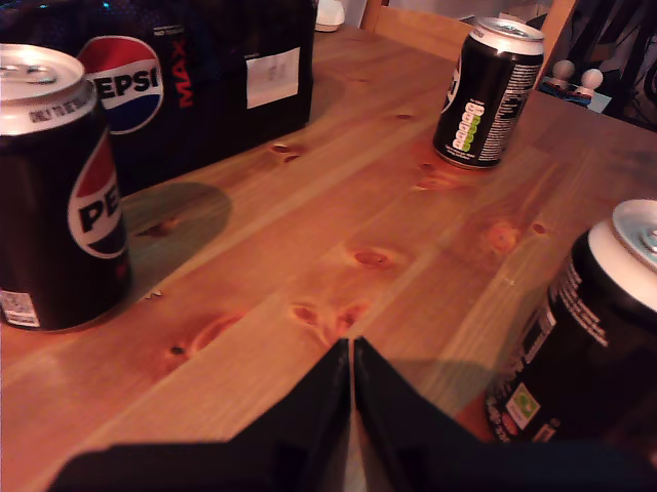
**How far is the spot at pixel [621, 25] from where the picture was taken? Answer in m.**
That's 2.463 m.

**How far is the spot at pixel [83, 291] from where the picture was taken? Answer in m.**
That's 0.210 m.

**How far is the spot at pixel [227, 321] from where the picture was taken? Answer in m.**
That's 0.243 m.

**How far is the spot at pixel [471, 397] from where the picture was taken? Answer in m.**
That's 0.230 m.

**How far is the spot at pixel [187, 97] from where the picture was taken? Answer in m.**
That's 0.313 m.

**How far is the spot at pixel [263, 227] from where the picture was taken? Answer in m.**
That's 0.310 m.

